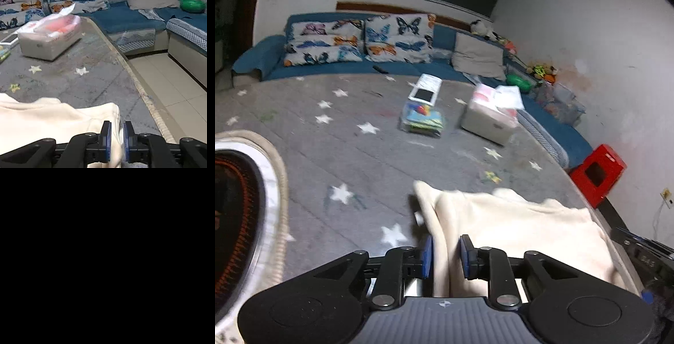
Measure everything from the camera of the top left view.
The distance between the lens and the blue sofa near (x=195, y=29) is 1.352 m.
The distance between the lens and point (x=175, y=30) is 1.475 m.
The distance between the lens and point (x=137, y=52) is 1.647 m.
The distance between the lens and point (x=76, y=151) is 0.080 m.
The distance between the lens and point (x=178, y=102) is 1.234 m.
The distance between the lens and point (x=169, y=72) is 1.518 m.
